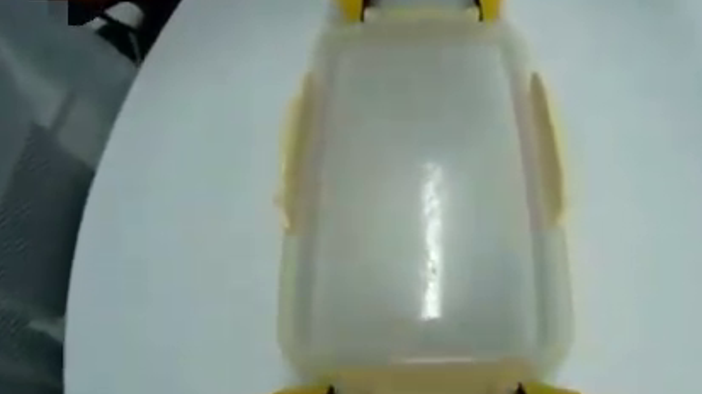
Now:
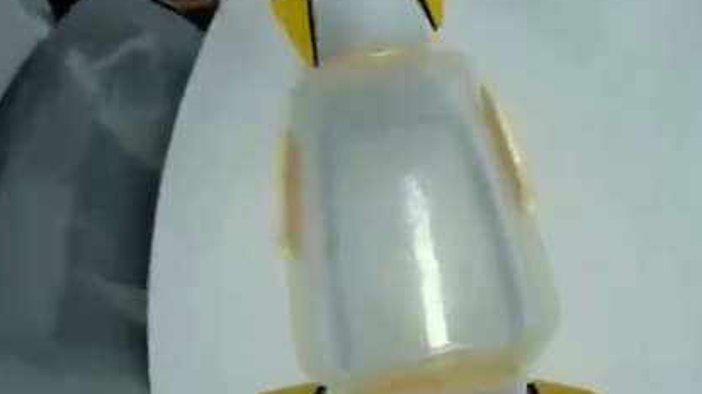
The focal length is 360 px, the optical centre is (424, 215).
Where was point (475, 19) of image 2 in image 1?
[651, 238]
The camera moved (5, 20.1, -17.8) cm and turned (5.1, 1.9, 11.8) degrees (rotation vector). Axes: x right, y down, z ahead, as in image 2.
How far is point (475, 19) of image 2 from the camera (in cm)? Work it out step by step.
Same point in image 1: (651, 238)
Lens distortion: too large to triangulate
Estimated depth ~ 32.3 cm
